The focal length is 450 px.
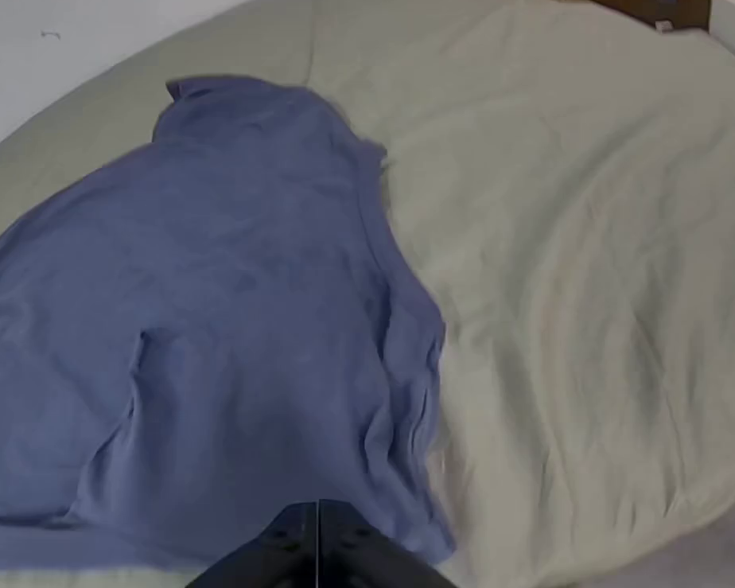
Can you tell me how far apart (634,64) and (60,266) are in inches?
25.85

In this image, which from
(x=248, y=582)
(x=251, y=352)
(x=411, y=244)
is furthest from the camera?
(x=411, y=244)

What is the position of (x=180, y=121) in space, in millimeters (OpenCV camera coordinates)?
(-217, -209, 482)

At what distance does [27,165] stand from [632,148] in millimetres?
924

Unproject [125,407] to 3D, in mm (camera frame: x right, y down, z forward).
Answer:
(-167, 78, 276)

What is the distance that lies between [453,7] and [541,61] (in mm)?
233

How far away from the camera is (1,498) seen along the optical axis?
25.5 cm

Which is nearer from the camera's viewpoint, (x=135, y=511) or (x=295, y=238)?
(x=135, y=511)

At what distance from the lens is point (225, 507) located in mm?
221

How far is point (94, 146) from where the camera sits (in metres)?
0.59

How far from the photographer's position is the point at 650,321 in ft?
0.79

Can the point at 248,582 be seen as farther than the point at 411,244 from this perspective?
No

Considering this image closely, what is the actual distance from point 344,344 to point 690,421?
0.21 meters

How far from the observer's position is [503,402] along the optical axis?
23.3 cm

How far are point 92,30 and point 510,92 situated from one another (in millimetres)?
1015

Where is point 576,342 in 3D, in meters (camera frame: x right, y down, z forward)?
(0.121, 0.026, 0.244)

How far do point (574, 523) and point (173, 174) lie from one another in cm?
44.4

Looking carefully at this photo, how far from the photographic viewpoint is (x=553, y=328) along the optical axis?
253mm

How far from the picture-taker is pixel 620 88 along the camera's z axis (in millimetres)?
388

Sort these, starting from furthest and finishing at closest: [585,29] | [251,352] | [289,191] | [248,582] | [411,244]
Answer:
[585,29] > [289,191] > [411,244] > [251,352] > [248,582]

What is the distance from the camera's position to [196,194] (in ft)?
1.29

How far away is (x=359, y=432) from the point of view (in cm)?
23.5

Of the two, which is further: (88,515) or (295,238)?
(295,238)
